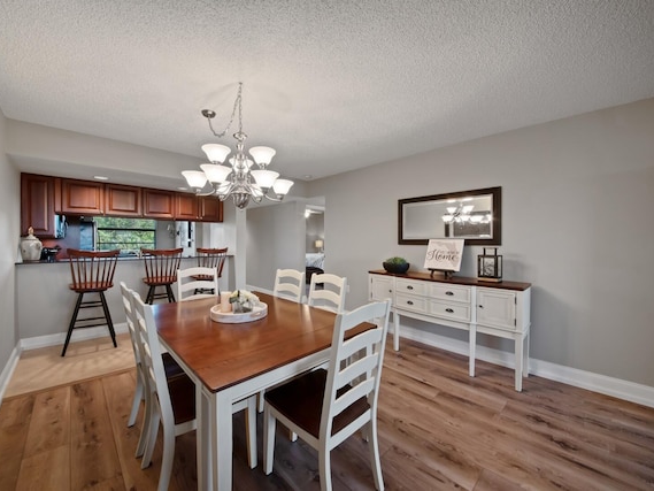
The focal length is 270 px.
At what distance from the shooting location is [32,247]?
9.64 feet

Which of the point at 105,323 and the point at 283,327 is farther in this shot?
the point at 105,323

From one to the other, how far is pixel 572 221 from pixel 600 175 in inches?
15.7

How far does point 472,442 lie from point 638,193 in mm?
2229

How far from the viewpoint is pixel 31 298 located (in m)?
2.86

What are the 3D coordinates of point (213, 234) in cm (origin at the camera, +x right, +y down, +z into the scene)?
(-214, -22, 503)

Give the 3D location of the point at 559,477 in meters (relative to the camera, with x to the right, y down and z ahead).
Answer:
(1.22, 1.23, 1.51)

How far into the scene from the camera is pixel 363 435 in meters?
1.72

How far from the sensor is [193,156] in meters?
3.36

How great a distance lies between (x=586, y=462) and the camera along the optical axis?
1.61 metres

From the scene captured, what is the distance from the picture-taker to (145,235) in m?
5.74

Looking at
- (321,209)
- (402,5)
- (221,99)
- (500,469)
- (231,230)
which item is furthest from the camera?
(321,209)

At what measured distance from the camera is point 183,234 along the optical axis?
18.8ft

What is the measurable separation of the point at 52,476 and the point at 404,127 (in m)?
3.39

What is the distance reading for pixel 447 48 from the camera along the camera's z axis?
1.58 m

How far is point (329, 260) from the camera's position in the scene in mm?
4459

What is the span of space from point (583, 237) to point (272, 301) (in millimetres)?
2662

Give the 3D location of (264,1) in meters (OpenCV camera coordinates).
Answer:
(-0.29, -1.11, 1.24)

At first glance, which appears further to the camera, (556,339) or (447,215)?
(447,215)

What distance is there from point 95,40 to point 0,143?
1.58 meters

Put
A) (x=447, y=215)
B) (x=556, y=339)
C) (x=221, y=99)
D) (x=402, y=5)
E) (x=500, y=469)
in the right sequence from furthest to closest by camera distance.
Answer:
(x=447, y=215), (x=556, y=339), (x=221, y=99), (x=500, y=469), (x=402, y=5)

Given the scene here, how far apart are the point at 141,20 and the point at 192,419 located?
1.95m

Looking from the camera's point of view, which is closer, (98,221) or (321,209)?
(98,221)
